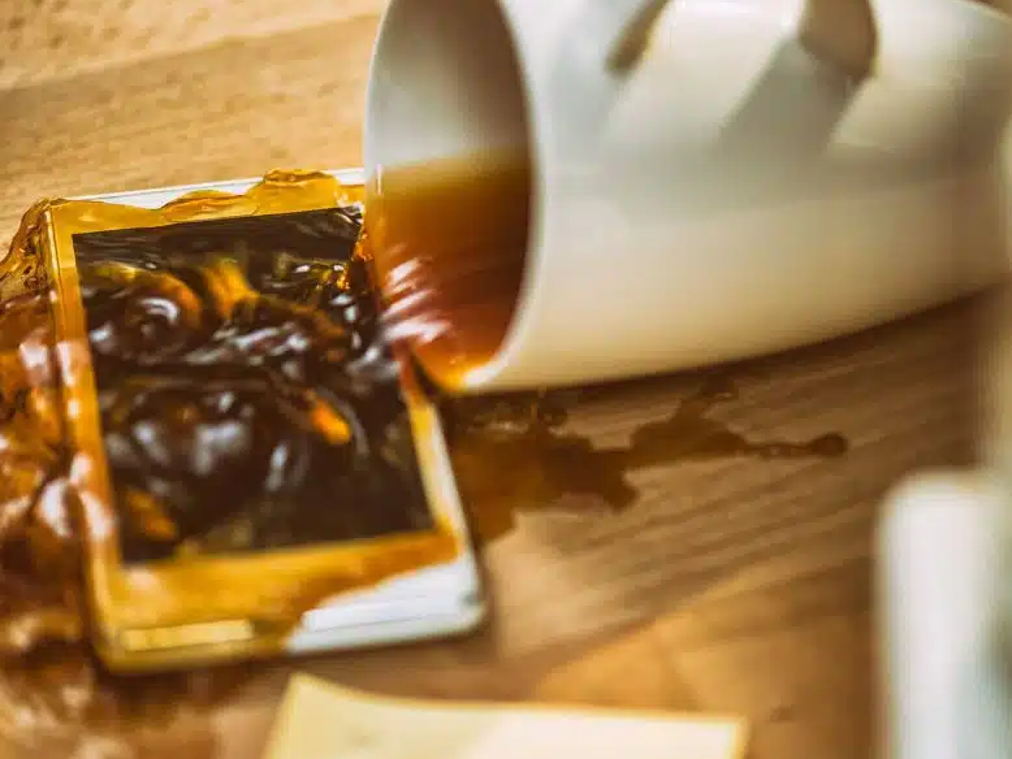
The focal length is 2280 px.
**The smartphone at [249, 428]: more than 80 cm from the lens or not? True or false?**
False

**The point at [855, 643]: more than 95 cm from the lens or not? True or false?**
False

**The point at [138, 452]: more than 60 cm from the lens or not? True or false?**
False

**The point at [782, 416]: more than 80 cm from the lens or not? True or false?**
False

